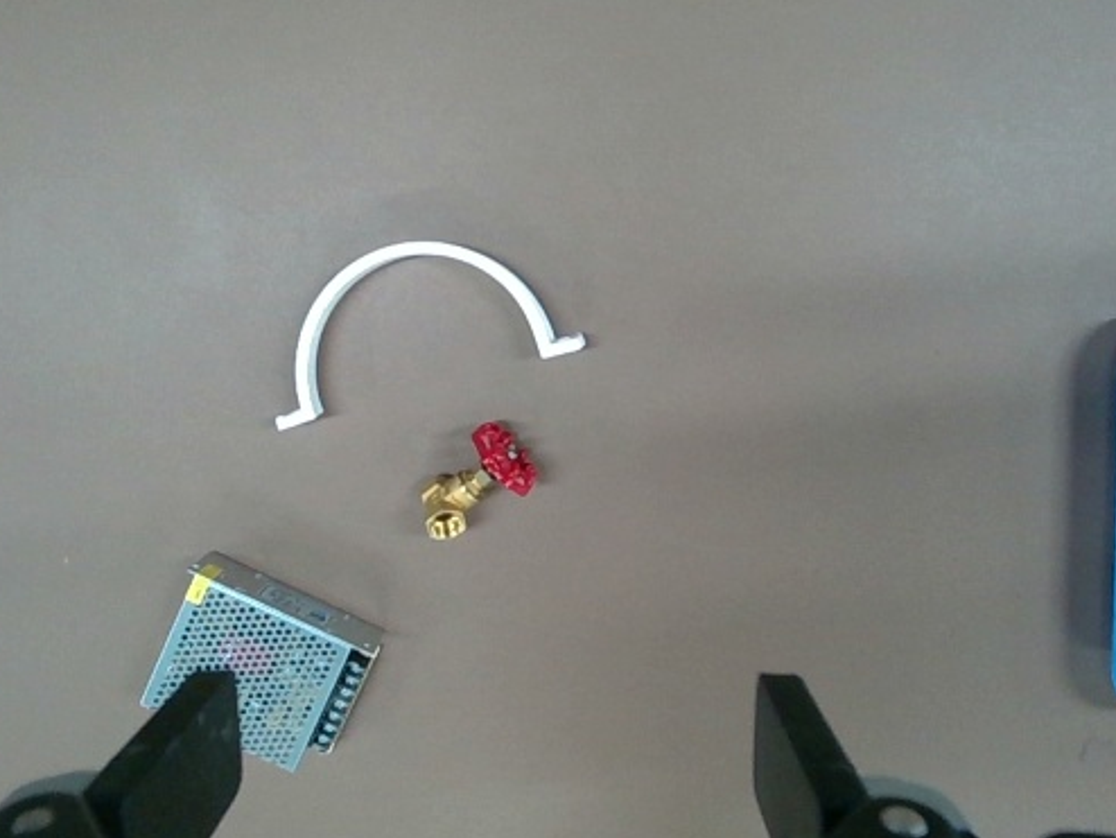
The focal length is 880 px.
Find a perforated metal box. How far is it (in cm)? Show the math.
Position in the image: (301, 653)
Opposite edges: (174, 626), (351, 706)
Apparent size = sqrt((351 - 174)**2 + (706 - 626)**2) = 194 px
Physical size ~ 12.5 cm
Distance = focal length * physical size / apparent size = 880 * 12.5 / 194 = 56.7 cm
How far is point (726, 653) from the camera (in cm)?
59.0
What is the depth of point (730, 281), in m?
0.558
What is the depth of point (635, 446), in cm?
57.3
